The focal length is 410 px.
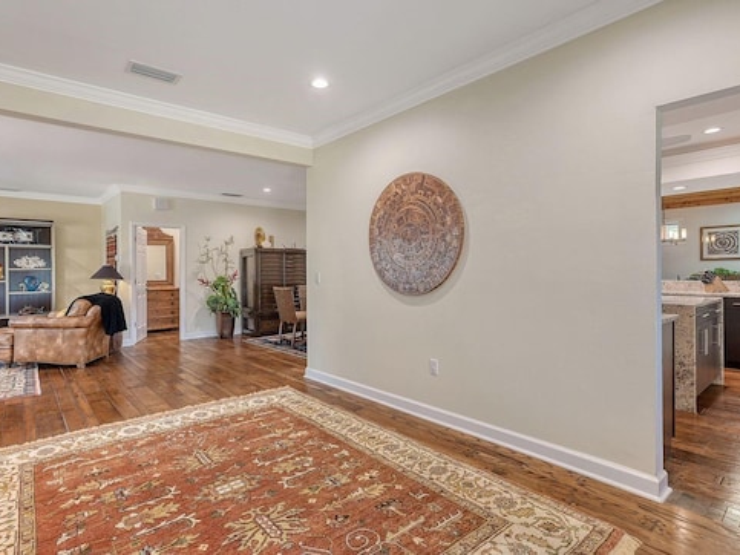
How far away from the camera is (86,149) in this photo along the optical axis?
462cm

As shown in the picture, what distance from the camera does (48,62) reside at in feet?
9.04

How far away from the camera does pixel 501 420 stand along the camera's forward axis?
287cm

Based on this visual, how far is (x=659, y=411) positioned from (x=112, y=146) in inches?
211

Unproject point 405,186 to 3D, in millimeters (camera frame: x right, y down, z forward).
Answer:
(289, -755, 3444)

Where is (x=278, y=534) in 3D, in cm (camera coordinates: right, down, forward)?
(-41, 115, 184)

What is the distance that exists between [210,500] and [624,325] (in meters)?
2.38

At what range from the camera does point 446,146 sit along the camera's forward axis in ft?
10.4

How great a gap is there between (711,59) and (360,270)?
2.75 m

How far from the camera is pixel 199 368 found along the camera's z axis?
16.5 feet

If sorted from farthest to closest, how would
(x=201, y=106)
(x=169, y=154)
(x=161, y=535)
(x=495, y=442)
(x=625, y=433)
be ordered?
(x=169, y=154)
(x=201, y=106)
(x=495, y=442)
(x=625, y=433)
(x=161, y=535)

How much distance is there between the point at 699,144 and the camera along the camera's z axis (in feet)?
16.5

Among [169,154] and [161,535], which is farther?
[169,154]

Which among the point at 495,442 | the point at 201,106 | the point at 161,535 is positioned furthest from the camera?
the point at 201,106

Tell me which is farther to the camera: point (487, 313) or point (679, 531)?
point (487, 313)

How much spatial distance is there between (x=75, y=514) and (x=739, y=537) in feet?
9.98

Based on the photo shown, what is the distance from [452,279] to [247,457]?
1.87 metres

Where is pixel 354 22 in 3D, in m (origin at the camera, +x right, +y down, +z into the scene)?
(-0.09, -1.48, 2.40)

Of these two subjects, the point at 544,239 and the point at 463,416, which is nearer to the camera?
the point at 544,239

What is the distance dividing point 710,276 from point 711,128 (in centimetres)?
258

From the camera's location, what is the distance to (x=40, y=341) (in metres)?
5.03

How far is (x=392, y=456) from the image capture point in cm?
264

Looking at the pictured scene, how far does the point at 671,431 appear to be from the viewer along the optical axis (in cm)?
277
